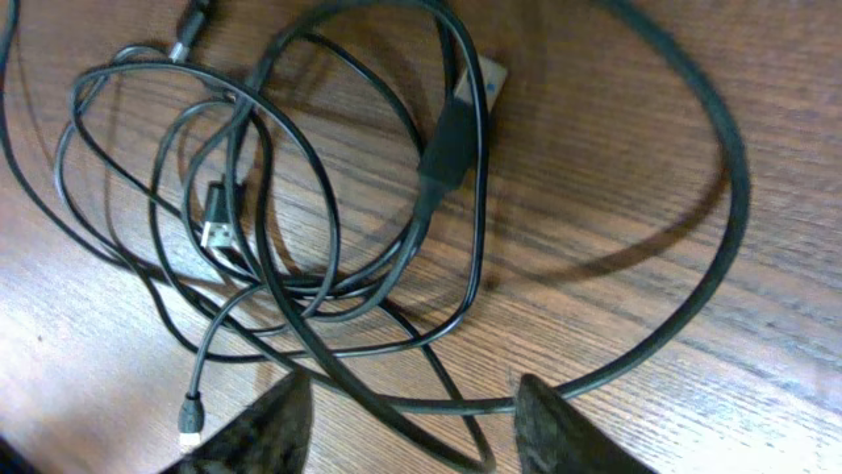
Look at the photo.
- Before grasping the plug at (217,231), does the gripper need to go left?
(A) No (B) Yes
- B
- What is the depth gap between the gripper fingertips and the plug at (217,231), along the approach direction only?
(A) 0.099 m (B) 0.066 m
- A
